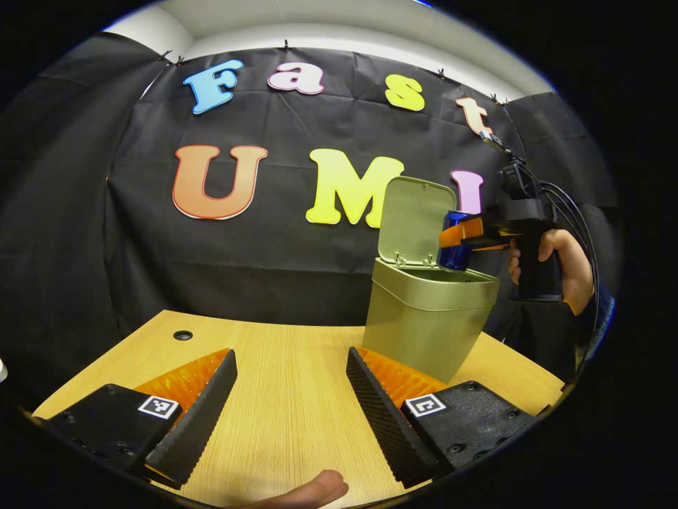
How far back from the lens is the point at column 406, row 116 in cm? Roughly is fine.
The camera is 74 cm from the point at column 406, row 116.
Find the lid. Give the pixel, then the depth in cm. It may not be in the frame, in which case answer "N/A".
column 414, row 223, 44 cm
Checking: how far is the point at column 419, row 247 from my camera right now in cm? Roughly is fine.
Around 45 cm.
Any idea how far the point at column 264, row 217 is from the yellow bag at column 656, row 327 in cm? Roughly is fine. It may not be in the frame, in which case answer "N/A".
N/A
Point to the desk, then give the depth in cm. It may not be in the frame, in which case answer "N/A".
column 283, row 367, 39 cm
How much extra distance from the camera does the point at column 240, row 258 have compared with the garbage bin at column 428, row 318 in cm? Roughly is fine. It may not be in the frame, in which case answer "N/A".
The point at column 240, row 258 is farther by 32 cm.
